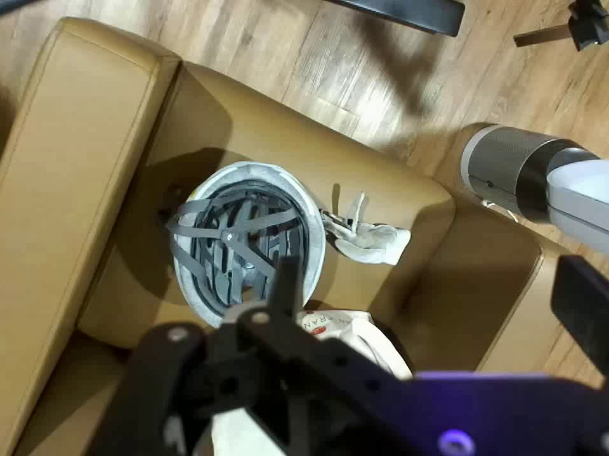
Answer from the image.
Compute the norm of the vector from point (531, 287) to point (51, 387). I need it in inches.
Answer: Around 29.8 in.
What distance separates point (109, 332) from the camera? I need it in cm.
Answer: It's about 84.2 cm away.
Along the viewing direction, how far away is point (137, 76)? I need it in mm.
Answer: The depth is 489 mm.
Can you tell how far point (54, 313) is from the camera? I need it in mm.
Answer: It's 551 mm away.
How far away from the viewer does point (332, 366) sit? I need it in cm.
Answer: The camera is 9.0 cm from point (332, 366).
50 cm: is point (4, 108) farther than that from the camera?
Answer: Yes.
